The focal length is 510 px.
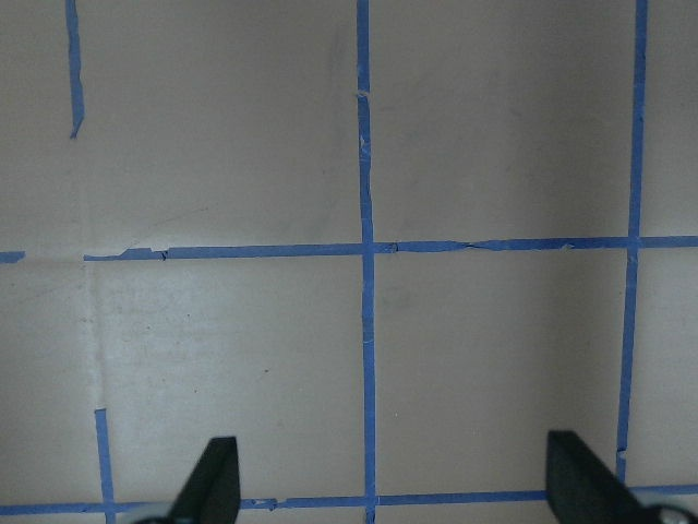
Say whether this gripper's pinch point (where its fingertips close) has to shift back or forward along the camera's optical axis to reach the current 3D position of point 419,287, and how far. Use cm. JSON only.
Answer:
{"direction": "forward", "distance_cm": 29.4}

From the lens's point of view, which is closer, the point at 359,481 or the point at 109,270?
the point at 109,270

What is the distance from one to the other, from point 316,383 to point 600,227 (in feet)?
0.95

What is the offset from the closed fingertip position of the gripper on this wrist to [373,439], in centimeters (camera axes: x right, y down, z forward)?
(0.9, 10.7, 31.2)

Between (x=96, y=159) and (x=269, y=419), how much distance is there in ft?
0.91

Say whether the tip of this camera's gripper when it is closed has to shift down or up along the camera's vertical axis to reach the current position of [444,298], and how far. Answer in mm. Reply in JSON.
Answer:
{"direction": "up", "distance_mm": 25}

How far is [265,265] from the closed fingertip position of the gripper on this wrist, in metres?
0.31

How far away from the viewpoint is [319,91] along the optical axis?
1.414ft

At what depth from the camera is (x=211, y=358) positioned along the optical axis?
460 mm

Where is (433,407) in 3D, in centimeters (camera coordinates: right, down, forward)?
(7.6, 13.5, 46.9)

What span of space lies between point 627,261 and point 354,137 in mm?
267

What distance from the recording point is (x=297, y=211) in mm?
444

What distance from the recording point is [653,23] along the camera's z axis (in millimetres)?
428

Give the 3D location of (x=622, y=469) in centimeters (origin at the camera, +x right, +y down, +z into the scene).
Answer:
(25.7, 19.7, 48.0)

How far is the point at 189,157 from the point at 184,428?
9.68 inches

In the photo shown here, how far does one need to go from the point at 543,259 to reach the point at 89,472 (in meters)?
0.46

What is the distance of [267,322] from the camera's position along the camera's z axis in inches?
17.98

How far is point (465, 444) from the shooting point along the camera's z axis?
0.47 m

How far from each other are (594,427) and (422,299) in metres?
0.20

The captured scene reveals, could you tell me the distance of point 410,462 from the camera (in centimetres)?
47.6

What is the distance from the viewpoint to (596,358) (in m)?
0.47

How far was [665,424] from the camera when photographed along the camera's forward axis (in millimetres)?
475

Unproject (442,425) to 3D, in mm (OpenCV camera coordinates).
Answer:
(85, 152, 472)

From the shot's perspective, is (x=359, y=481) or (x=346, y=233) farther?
(x=359, y=481)

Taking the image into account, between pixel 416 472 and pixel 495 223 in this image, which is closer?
pixel 495 223
